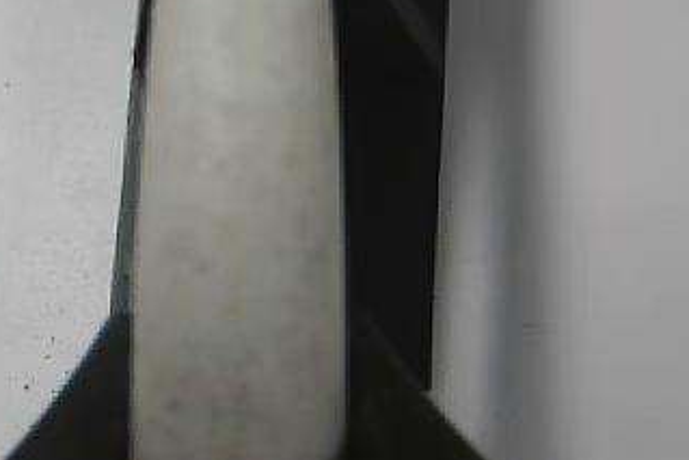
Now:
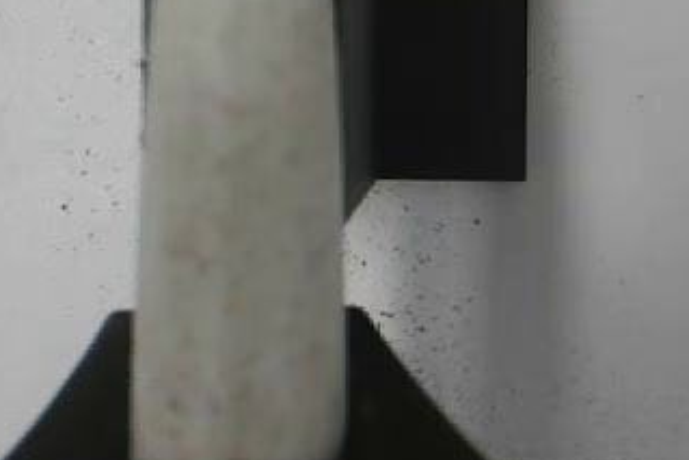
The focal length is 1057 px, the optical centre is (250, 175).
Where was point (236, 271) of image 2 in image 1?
moved
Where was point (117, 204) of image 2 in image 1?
hidden
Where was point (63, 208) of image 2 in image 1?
[26, 387]
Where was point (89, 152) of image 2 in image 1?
[54, 339]
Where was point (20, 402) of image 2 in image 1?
out of view
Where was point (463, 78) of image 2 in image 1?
[381, 298]
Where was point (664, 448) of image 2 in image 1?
out of view
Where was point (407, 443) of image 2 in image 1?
on the gripper
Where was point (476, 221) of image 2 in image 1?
hidden
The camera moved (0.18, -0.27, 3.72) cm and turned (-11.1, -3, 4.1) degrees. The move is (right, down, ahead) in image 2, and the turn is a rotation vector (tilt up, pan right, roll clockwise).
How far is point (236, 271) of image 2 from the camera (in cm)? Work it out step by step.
In image 1: it moved, so can't triangulate
Depth by eye ≈ 8.3 cm
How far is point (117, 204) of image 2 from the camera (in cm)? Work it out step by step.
In image 1: hidden, so can't triangulate
Depth by eye ≈ 23.3 cm
